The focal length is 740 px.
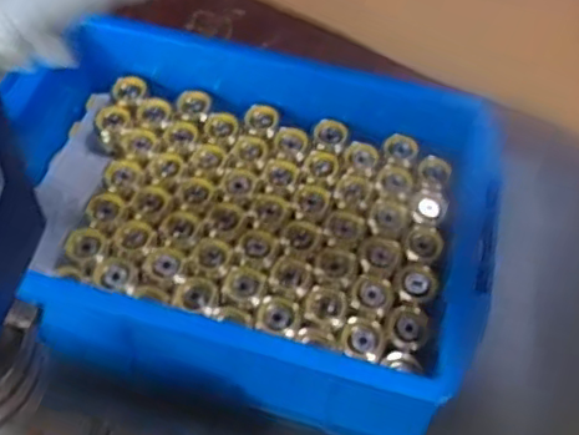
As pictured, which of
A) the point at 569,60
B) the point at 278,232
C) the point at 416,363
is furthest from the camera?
the point at 278,232

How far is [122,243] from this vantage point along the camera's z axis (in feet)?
1.671

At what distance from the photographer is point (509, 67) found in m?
0.331

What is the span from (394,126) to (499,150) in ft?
0.298

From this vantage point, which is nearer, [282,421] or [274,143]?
[282,421]

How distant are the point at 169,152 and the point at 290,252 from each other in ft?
0.407

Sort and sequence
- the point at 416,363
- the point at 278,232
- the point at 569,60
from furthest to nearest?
the point at 278,232 > the point at 416,363 > the point at 569,60

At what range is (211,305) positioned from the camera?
1.616 ft

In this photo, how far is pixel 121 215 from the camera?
525 mm

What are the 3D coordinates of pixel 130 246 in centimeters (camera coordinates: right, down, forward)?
(-10.9, 1.9, 50.9)

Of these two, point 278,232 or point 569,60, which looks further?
point 278,232

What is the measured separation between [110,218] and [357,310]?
7.23 inches

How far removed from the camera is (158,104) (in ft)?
1.914

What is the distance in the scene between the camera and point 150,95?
0.594 metres

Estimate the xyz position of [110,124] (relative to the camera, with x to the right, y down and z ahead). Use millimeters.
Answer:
(-139, -72, 569)

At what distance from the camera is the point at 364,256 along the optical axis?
517 millimetres

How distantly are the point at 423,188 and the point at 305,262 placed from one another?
109 mm

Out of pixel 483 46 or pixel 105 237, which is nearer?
pixel 483 46

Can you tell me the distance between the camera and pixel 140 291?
1.617ft

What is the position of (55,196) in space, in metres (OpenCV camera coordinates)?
(-0.177, -0.016, 0.561)

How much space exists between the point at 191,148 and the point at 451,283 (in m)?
0.214

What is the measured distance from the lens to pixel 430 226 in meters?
0.532

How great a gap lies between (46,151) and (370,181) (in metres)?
0.259
